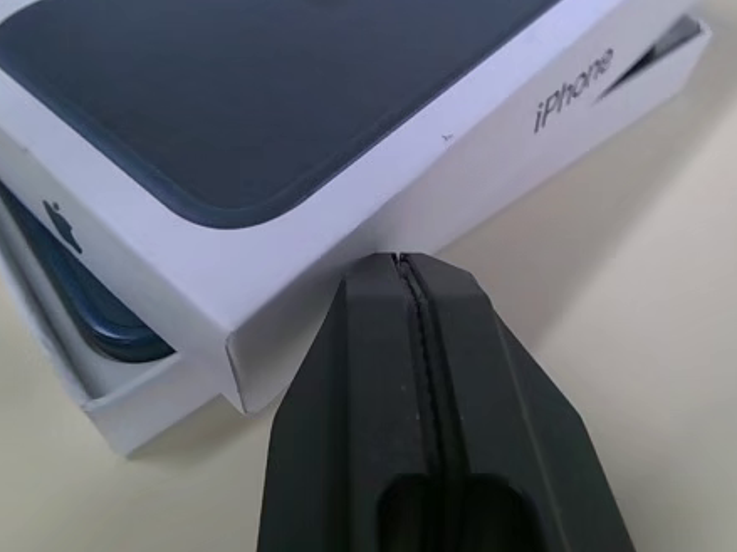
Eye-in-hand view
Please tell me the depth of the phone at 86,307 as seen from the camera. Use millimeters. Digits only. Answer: 112
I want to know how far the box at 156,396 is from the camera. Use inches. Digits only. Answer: 4.3
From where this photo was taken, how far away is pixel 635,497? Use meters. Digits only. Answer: 0.116
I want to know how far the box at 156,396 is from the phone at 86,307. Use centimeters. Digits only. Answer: 2.0
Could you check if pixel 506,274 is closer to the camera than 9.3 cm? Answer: Nope.
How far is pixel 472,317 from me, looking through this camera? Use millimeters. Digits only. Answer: 78
